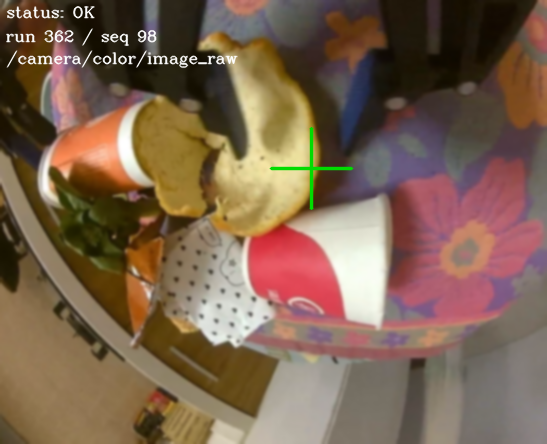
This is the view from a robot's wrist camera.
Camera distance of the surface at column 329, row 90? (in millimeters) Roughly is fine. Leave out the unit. 110
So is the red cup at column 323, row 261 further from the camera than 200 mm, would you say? nope
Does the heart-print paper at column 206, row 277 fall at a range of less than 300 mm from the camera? yep
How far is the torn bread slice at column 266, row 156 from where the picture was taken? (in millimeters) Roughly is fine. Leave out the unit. 122
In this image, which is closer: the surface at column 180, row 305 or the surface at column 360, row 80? surface at column 360, row 80
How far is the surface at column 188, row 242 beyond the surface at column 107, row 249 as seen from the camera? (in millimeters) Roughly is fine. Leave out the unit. 29
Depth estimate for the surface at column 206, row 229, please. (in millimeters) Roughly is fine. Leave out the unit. 153
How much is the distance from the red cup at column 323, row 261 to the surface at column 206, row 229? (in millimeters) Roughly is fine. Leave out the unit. 79
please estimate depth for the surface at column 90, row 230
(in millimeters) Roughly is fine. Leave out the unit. 112
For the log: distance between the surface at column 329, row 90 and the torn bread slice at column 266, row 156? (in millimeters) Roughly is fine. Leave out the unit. 47
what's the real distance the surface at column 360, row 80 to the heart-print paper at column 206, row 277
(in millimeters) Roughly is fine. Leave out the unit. 138
